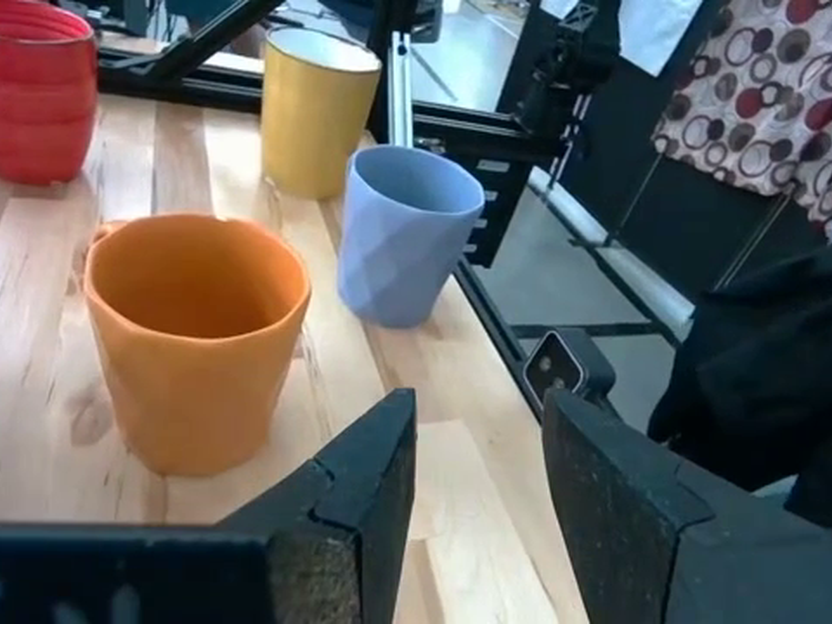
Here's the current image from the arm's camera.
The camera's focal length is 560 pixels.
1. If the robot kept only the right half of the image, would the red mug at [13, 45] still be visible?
no
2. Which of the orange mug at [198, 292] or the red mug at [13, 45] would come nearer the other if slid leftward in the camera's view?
the orange mug
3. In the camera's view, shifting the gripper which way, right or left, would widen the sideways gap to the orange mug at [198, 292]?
right
